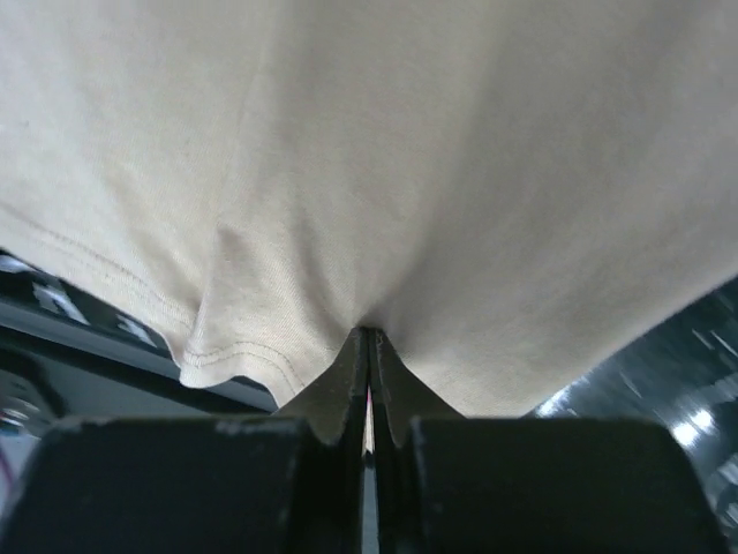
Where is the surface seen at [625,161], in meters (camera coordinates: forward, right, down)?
(0.094, 0.053, -0.025)

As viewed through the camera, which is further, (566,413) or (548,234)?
(566,413)

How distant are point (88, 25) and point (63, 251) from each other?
83 millimetres

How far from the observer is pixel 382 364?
112 millimetres

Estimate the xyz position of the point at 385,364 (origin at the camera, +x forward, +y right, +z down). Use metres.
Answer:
(0.112, 0.003, 0.020)

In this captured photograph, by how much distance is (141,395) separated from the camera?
233 millimetres

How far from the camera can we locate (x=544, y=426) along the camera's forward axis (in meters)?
0.034

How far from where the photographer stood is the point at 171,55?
10.6 centimetres

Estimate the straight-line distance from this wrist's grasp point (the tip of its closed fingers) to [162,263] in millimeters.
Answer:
74

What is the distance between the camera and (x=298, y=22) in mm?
93

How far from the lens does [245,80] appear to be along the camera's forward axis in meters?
0.105

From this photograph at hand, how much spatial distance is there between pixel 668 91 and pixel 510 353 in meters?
0.078

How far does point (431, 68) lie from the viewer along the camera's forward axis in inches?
3.64

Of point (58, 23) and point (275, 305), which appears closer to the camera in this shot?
point (58, 23)

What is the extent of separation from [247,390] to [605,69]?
0.607 feet

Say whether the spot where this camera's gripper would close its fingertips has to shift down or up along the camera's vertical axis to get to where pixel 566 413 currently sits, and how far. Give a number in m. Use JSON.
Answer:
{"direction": "down", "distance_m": 0.025}

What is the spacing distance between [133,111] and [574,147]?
110 millimetres

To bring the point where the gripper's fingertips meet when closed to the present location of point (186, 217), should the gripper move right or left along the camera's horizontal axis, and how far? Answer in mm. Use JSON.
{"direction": "left", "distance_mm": 56}

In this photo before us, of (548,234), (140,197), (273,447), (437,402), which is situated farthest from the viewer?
(140,197)

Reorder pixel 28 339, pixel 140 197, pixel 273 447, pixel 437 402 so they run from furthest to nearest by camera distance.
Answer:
pixel 28 339 → pixel 140 197 → pixel 437 402 → pixel 273 447

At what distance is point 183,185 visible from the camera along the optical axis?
0.130 meters

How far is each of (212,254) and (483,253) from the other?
82 millimetres

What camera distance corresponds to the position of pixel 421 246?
0.394 feet

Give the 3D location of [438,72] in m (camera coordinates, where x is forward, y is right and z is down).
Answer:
(0.092, 0.013, -0.043)

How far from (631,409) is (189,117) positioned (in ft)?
0.512

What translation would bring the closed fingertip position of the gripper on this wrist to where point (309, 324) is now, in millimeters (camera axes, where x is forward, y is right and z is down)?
(-2, -19, -5)

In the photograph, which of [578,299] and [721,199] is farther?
[578,299]
